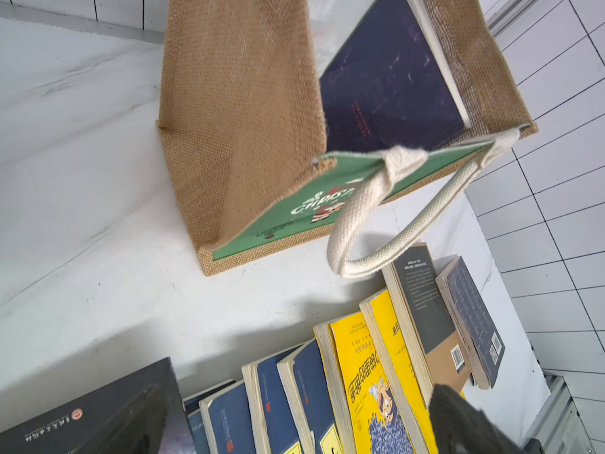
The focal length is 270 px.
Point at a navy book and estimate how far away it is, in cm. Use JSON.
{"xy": [225, 406], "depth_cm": 23.5}
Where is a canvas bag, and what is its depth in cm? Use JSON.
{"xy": [242, 115], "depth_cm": 17.6}
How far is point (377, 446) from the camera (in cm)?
30.1
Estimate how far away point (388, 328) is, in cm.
36.1
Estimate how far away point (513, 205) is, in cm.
63.4
